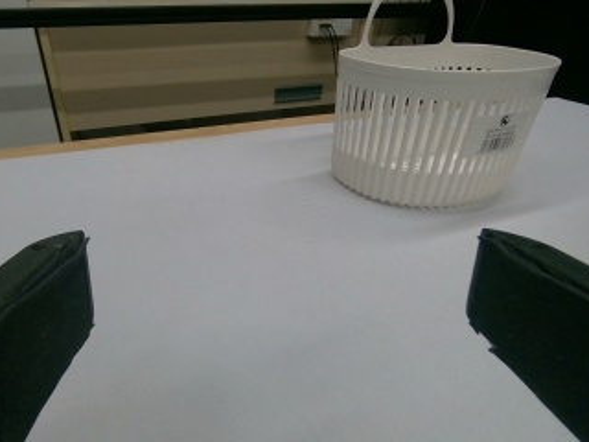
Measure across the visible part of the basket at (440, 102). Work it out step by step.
Physical size ≈ 14.3 cm
Opposite edges: (340, 67), (520, 148)
Size in pixels = √((520 − 340)² + (148 − 67)²) = 197 px
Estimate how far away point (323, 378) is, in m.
0.17
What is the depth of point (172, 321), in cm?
20.1
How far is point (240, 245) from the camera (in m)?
0.26
